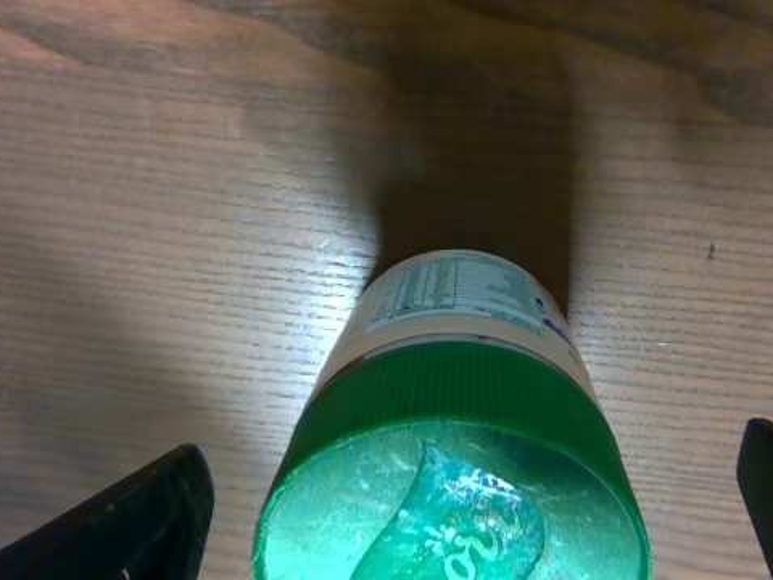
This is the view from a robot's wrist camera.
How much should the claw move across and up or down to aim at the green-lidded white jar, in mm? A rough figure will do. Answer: For a straight-on approach to the green-lidded white jar, shift the end effector 1 millimetre left and 12 millimetres up.
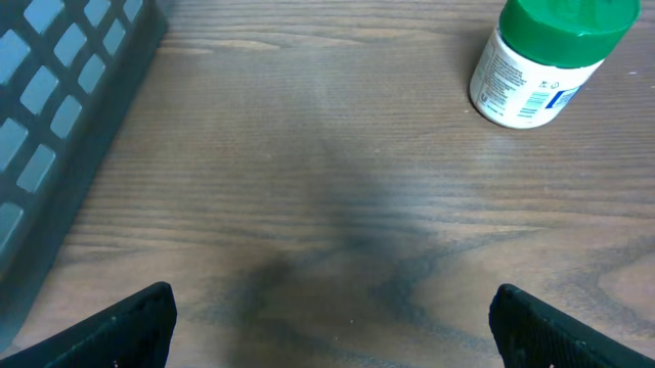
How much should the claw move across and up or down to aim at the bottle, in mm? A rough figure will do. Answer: For a straight-on approach to the bottle, shift the end effector 123 millimetres right and 66 millimetres up.
